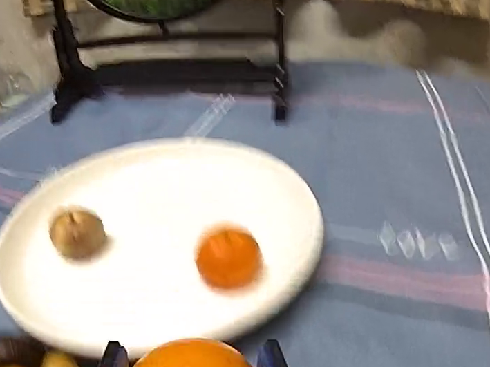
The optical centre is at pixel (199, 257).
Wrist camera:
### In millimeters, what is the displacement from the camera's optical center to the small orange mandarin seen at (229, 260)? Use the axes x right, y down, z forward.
22, 10, 278

